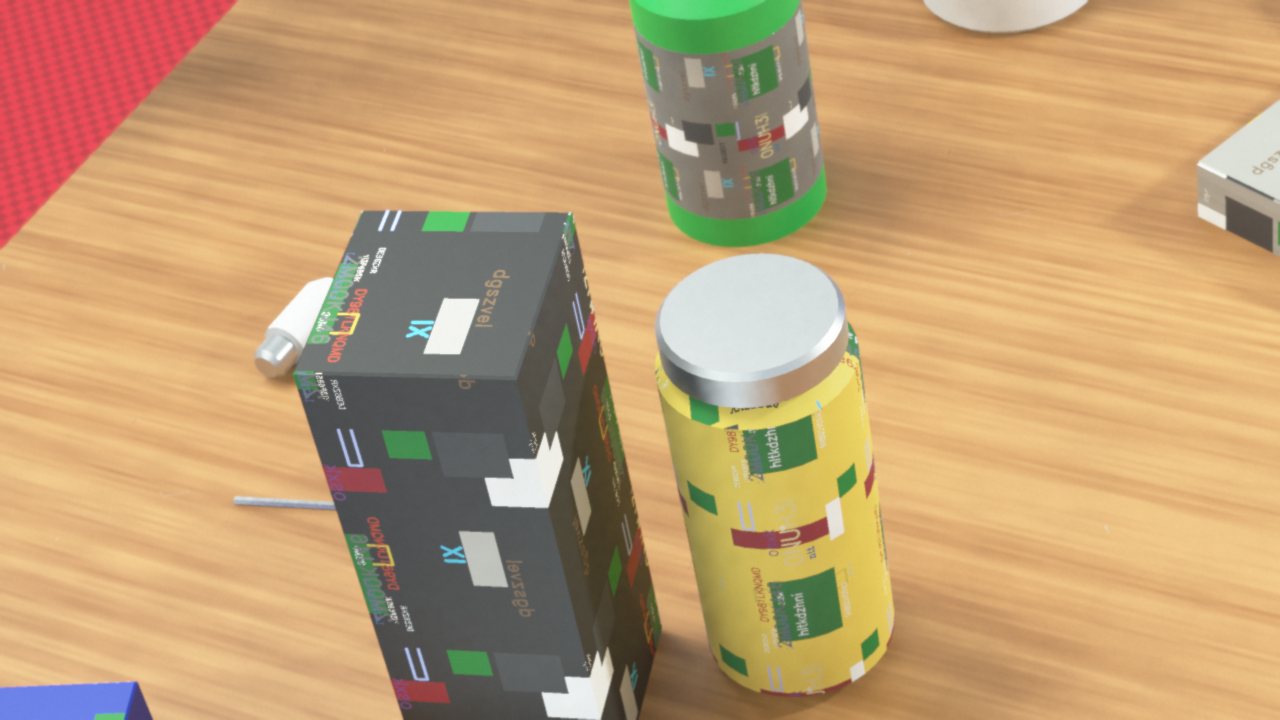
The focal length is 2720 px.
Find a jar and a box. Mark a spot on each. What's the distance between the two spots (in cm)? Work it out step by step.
Jar: at (775, 473), depth ≈ 86.1 cm
Box: at (481, 468), depth ≈ 82.0 cm
Difference across the image ≈ 9.1 cm
Depth difference = 86.1 - 82.0 = 4.1 cm
Total distance = sqrt(difference across the image^2 + depth difference^2) = sqrt(9.1^2 + 4.1^2) = 10.0 cm
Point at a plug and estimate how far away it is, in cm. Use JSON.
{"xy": [291, 331], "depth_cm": 109.9}
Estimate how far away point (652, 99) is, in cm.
109.7
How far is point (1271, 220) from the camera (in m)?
1.062
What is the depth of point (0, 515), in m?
1.071
